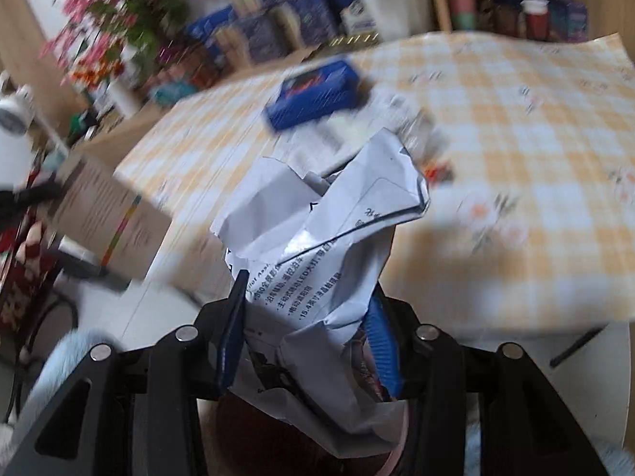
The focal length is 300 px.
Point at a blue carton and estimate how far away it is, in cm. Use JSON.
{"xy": [323, 90], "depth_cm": 34.2}
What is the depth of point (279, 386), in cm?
9.7
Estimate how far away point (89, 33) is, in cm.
77.1
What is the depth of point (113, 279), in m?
1.003
